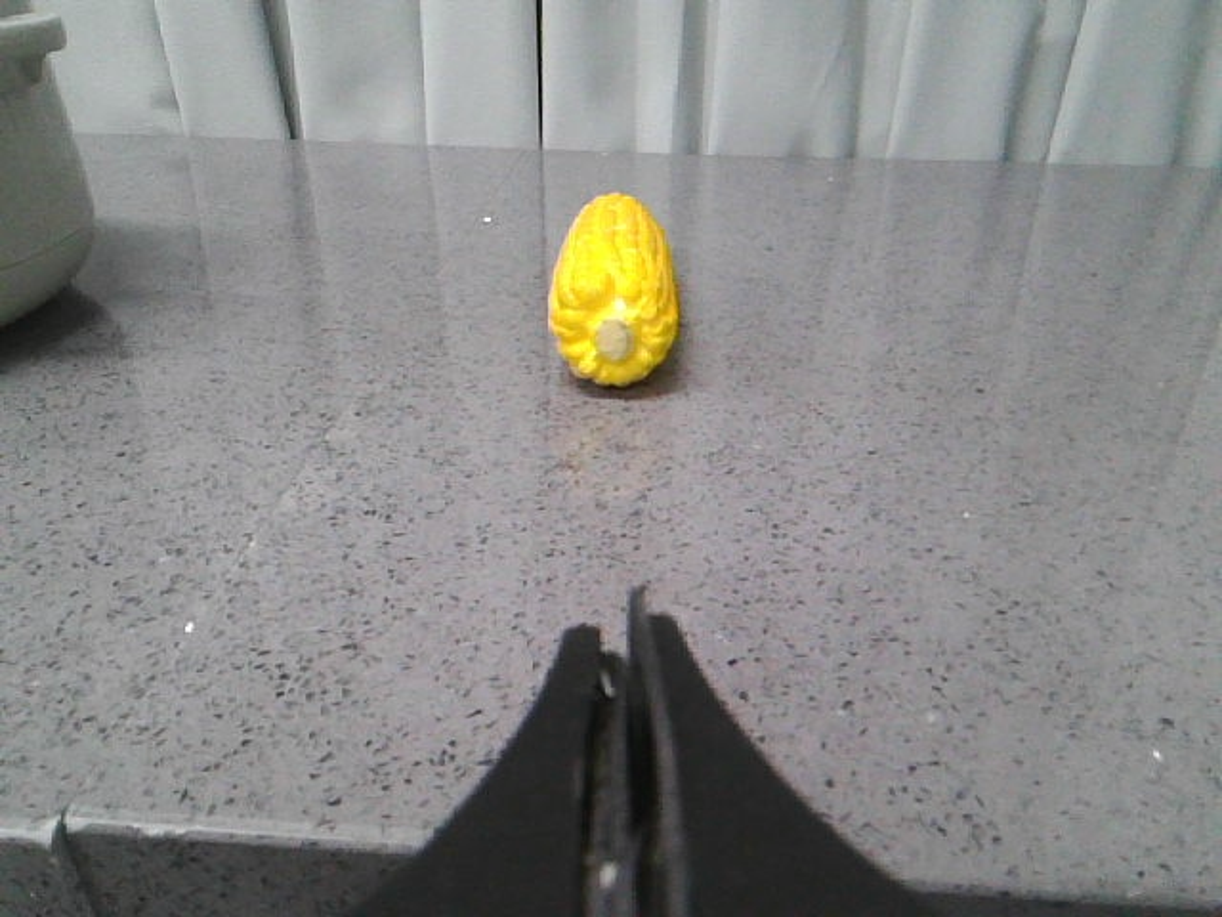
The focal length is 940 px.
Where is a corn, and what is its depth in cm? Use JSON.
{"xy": [613, 291], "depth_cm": 33.7}
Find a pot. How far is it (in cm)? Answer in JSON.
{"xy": [33, 170], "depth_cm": 36.4}
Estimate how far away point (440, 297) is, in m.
0.45
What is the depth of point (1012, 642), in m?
0.23
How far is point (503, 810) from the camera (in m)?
0.07
